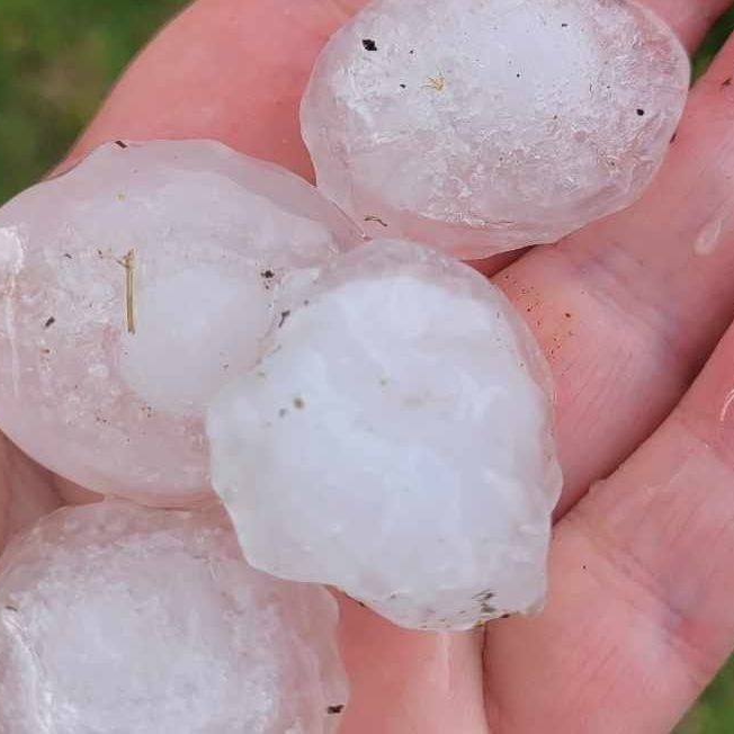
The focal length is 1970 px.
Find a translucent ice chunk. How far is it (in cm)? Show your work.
Pixel: (134, 305)
Endpoints: (14, 437), (267, 164)
Apparent size = √((267 - 14)² + (437 - 164)²) = 372 px
Real size ≈ 3.9 cm
Distance from the camera = focal length × real size / apparent size = 1970 × 3.9 / 372 = 20.7 cm
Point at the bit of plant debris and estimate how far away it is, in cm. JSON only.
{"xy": [128, 291], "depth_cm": 20.7}
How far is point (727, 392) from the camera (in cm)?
22.4
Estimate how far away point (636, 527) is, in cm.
22.7
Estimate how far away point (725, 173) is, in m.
0.233
